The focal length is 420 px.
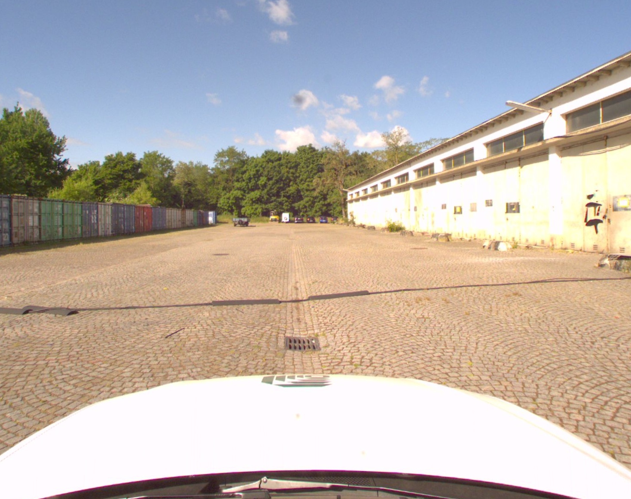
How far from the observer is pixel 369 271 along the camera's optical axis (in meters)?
11.2

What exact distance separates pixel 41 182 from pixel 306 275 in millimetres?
52999

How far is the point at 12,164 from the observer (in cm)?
4153

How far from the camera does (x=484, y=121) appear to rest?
65.0 feet

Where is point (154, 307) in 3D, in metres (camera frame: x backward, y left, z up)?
(-6.89, 2.71, -0.95)

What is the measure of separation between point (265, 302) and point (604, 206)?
1178 centimetres

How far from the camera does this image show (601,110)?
43.8 feet

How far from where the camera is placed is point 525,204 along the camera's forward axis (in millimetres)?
17851

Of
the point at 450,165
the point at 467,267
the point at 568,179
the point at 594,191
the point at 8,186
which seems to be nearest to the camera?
the point at 467,267

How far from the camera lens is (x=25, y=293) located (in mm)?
8404

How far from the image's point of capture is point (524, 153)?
17406 mm

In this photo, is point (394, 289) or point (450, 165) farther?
point (450, 165)

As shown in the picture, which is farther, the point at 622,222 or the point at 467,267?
the point at 622,222

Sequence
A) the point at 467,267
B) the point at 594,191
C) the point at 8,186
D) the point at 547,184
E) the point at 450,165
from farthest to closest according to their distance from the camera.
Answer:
1. the point at 8,186
2. the point at 450,165
3. the point at 547,184
4. the point at 594,191
5. the point at 467,267

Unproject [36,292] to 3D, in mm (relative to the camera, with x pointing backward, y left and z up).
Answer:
(-8427, 5847, -880)

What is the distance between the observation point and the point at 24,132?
48248mm

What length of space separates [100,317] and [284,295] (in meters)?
3.37

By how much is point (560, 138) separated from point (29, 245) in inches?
954

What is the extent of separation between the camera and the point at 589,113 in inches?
610

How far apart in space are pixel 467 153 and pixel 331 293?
60.1 feet

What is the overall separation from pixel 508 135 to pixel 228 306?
1666 cm

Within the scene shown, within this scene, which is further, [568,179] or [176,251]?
[176,251]

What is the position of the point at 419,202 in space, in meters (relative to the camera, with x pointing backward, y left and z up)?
(-31.90, -7.77, 3.57)
